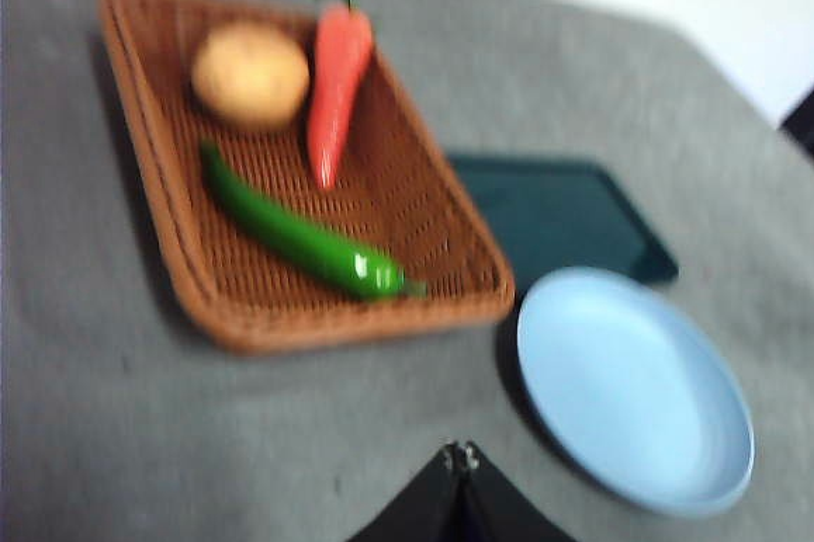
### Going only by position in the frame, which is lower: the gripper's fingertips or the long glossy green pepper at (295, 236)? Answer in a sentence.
In the frame, the gripper's fingertips appear lower than the long glossy green pepper at (295, 236).

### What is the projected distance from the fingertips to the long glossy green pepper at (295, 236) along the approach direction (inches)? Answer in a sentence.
The long glossy green pepper at (295, 236) lies ahead of the gripper tips, along the gripper axis, by 10.1 inches.

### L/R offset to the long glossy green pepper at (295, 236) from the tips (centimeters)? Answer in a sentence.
The side-to-side move that centers the gripper on the long glossy green pepper at (295, 236) is 9.6 centimeters left.

